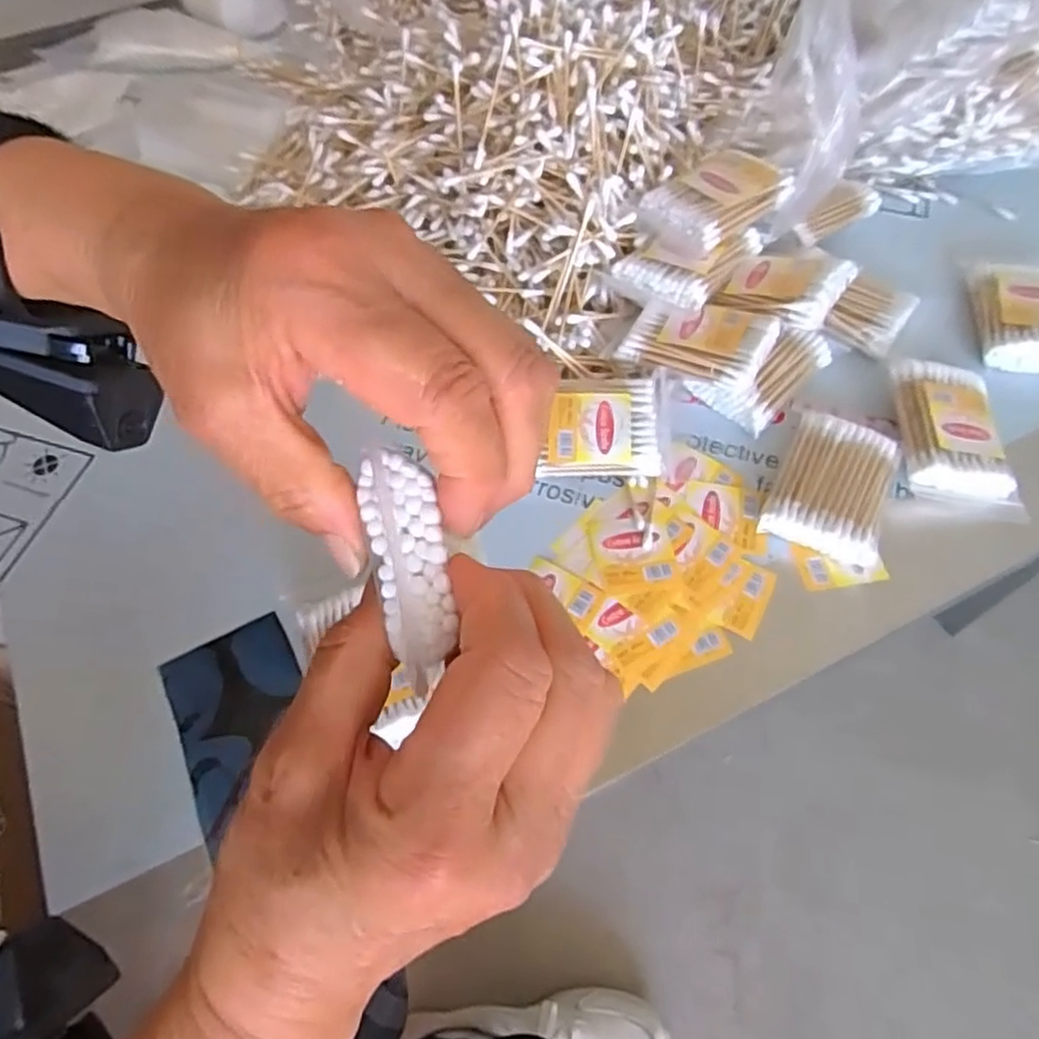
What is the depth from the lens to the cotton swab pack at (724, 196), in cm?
42.9
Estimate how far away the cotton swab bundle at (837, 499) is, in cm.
38.2
